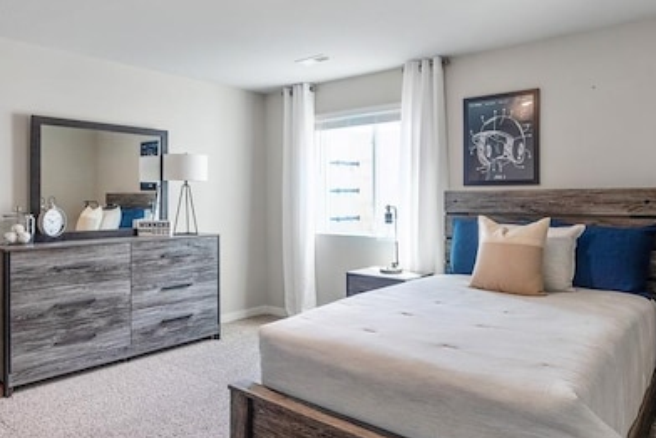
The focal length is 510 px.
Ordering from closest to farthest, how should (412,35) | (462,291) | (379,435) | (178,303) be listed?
(379,435) < (462,291) < (412,35) < (178,303)

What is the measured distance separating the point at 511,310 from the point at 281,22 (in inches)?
89.4

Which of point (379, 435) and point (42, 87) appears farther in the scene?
point (42, 87)

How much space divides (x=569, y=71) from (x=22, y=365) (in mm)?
4212

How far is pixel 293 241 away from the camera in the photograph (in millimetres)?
5190

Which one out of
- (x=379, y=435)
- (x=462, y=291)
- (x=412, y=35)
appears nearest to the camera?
(x=379, y=435)

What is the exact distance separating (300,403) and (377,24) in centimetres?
242

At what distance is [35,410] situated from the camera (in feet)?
10.3

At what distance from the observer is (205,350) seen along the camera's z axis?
428 centimetres

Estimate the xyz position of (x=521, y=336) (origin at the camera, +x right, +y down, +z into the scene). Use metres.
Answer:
(0.80, 0.48, 2.07)

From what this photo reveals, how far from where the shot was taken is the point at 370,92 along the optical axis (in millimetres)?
4692

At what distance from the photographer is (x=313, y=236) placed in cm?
509

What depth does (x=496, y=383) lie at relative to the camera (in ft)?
5.33

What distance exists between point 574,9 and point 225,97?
3.36m

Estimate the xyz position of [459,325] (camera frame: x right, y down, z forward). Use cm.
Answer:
(59, 47, 228)

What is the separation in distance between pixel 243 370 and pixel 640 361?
2.54 meters

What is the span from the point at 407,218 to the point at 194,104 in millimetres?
2321

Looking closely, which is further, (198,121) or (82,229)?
(198,121)

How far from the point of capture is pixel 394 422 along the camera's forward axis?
6.02 ft

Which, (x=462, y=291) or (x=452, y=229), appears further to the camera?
(x=452, y=229)

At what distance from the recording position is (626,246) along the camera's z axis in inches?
119

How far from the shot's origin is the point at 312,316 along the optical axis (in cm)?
248

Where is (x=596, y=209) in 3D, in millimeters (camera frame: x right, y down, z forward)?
(1797, -64, 3303)
